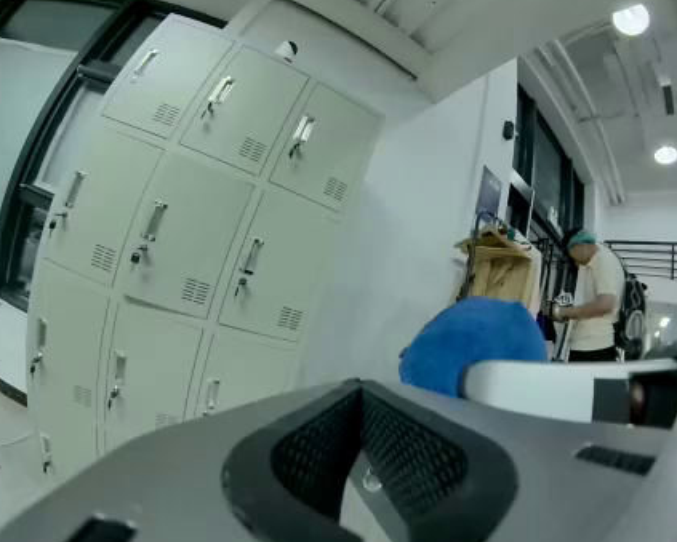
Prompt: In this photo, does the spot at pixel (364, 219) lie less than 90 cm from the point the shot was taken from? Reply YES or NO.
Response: NO

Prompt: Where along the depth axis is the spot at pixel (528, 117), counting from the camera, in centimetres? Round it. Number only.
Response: 271

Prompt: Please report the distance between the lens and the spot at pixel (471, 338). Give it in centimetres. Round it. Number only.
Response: 11

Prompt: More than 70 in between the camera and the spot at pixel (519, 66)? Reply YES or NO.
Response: YES

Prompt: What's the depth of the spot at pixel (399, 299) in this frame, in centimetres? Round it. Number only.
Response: 147

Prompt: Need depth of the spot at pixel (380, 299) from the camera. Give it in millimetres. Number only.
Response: 1413

